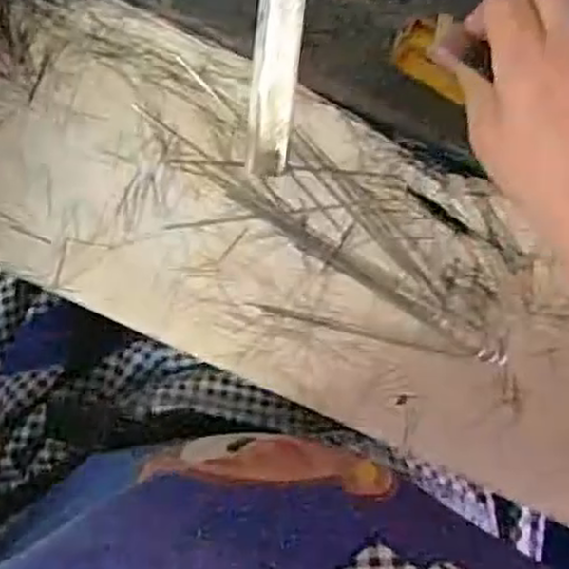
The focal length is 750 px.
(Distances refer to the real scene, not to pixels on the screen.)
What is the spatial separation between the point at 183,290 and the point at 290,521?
16.2cm

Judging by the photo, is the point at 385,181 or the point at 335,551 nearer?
the point at 335,551

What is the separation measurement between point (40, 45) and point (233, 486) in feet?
0.837

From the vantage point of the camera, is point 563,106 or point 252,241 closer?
point 563,106

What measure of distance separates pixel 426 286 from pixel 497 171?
104 mm

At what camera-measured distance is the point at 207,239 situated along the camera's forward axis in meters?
0.415

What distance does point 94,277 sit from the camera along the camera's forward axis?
1.336ft

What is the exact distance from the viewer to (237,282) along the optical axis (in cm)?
42.0

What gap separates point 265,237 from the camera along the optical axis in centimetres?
42.0

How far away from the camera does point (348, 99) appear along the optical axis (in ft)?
1.369

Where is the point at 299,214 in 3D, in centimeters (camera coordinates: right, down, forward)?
(0.8, -4.1, 42.1)

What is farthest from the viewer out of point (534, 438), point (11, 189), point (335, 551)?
point (534, 438)

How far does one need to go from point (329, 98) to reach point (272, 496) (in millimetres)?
221

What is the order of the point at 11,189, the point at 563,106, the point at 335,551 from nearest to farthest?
1. the point at 335,551
2. the point at 563,106
3. the point at 11,189

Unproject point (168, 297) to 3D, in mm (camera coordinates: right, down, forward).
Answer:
(-63, 6, 413)

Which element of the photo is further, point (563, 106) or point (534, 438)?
point (534, 438)

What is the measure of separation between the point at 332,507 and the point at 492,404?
0.183 metres

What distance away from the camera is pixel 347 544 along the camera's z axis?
286 millimetres

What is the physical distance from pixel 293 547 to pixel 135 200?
20.7cm

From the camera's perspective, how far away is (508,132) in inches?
13.29

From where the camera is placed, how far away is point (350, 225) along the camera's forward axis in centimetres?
42.7

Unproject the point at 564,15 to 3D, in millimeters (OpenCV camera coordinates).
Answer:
(128, -123, 333)

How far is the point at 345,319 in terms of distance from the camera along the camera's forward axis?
0.430m
